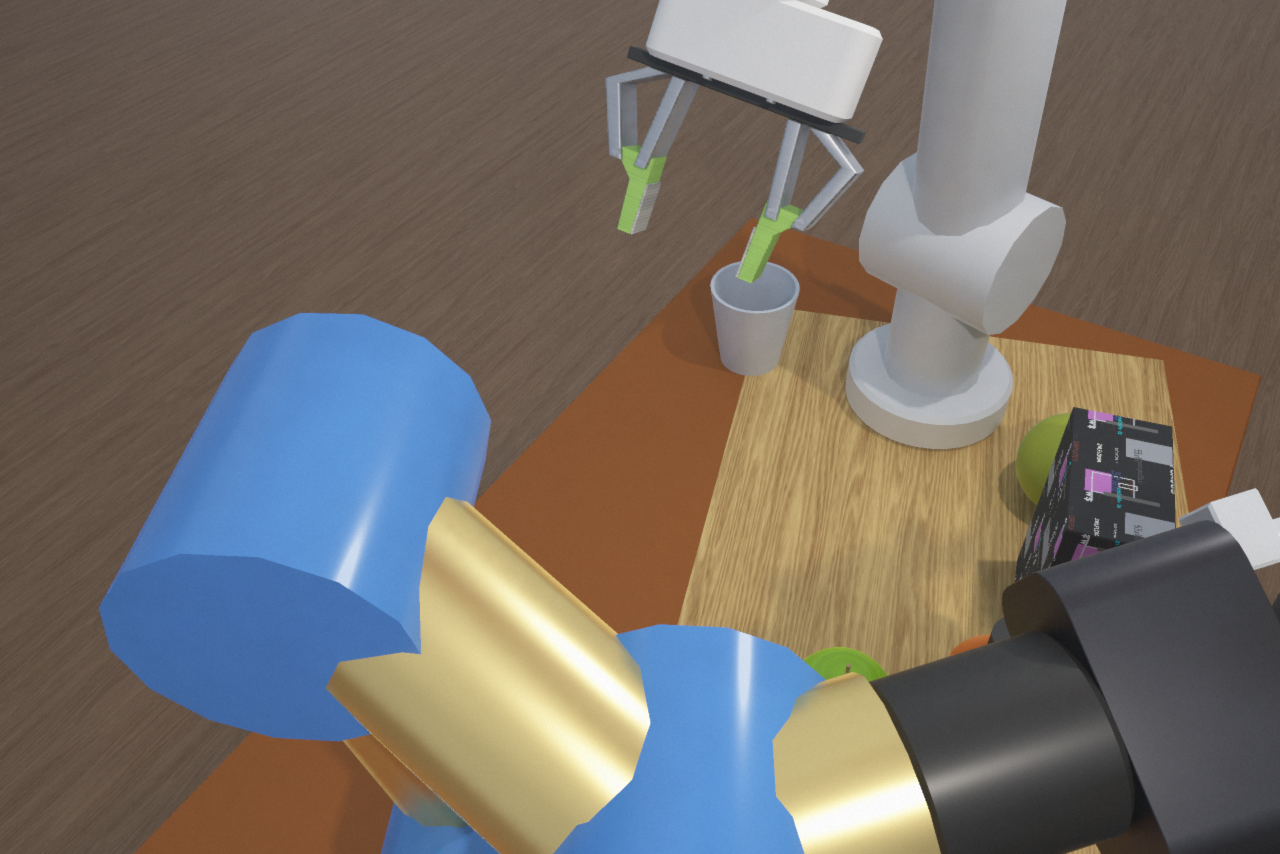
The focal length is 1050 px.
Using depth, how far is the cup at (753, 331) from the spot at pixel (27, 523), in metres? 1.76
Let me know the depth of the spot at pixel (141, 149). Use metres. 3.11
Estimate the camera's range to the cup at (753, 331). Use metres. 0.89
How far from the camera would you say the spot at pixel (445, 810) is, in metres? 0.41
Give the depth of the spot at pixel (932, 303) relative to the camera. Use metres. 0.80
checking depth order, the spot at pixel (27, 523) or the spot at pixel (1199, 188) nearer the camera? spot at pixel (27, 523)
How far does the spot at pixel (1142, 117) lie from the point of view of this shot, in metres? 3.16
